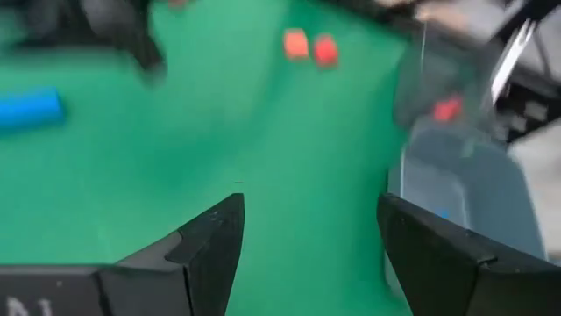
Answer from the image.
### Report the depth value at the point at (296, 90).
415 mm.

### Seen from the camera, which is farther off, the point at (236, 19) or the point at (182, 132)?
The point at (236, 19).

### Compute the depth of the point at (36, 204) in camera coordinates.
262 mm.

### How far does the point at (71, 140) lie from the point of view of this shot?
298 mm.

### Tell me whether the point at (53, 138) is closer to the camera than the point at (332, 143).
Yes.

